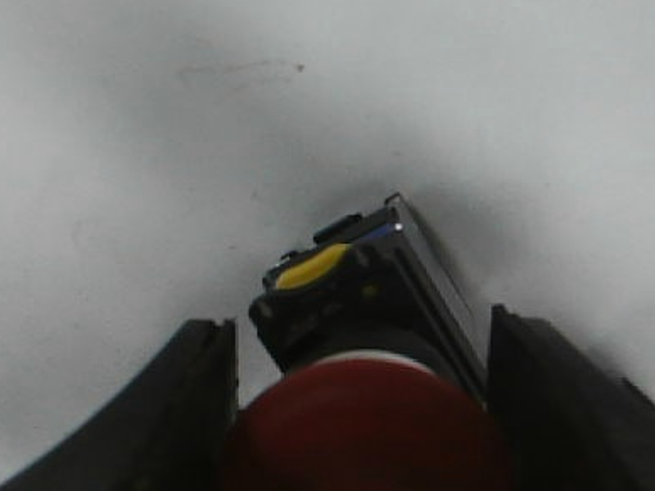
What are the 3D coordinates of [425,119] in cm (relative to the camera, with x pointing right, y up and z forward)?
(2.0, 2.6, 17.1)

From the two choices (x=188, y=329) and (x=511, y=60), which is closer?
(x=188, y=329)

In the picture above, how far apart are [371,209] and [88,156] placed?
58 millimetres

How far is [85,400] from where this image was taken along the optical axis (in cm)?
17.9

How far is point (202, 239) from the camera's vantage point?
0.569 feet

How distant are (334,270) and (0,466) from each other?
0.091 m

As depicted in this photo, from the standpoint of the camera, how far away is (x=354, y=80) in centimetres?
16.8

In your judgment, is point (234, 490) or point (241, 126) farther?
point (241, 126)

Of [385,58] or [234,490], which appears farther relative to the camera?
[385,58]

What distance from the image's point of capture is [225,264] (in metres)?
0.175

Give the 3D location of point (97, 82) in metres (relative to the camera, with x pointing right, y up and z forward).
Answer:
(-0.045, 0.032, 0.164)

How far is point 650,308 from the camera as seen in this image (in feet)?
0.609

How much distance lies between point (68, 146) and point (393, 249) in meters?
0.071

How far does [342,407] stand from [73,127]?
94 mm

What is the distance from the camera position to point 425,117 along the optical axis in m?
0.171

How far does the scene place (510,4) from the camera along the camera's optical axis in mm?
167

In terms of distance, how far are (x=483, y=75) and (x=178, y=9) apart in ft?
0.207

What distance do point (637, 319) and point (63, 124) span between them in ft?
0.424

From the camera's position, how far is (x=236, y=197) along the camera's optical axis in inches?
6.77

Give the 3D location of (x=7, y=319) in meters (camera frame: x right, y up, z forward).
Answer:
(-0.064, -0.015, 0.174)

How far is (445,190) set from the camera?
0.175 m
